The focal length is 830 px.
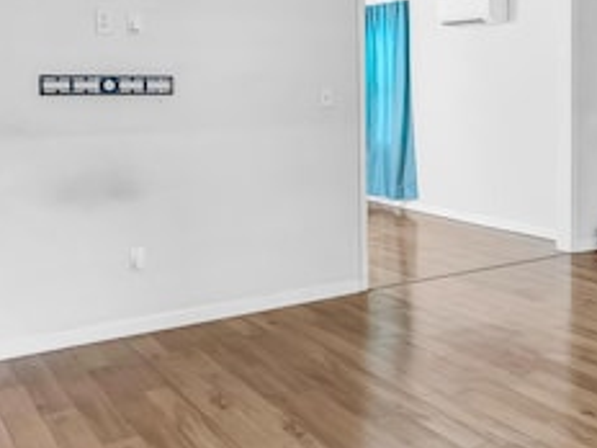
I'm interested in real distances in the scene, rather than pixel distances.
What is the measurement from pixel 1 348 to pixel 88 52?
142 cm

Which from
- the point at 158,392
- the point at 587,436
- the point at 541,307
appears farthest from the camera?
the point at 541,307

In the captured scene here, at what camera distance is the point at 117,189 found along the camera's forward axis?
176 inches

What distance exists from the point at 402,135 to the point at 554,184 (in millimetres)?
2146

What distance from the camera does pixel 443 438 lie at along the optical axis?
311 cm

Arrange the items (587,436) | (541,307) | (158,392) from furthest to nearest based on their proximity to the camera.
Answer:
(541,307)
(158,392)
(587,436)

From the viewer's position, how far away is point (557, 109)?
19.8ft

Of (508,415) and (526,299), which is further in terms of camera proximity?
(526,299)

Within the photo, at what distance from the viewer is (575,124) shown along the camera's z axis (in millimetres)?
5695

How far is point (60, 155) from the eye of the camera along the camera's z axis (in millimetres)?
4325

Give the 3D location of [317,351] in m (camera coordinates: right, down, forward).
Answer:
(0.12, 0.59, 4.14)

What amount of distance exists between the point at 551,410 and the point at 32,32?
2909 millimetres

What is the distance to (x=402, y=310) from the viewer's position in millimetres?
4760

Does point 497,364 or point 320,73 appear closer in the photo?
point 497,364

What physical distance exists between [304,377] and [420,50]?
16.1 ft

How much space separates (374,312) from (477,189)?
2.94 m

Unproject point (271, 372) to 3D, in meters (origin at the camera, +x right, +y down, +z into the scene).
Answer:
(-0.08, 0.64, 3.92)

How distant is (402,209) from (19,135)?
15.5 ft

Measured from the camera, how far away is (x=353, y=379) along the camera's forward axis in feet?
12.3

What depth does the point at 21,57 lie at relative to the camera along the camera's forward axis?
4.17m

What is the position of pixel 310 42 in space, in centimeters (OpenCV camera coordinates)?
(7, -104, 475)

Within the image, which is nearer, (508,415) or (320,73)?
(508,415)

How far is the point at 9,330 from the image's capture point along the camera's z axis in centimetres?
436
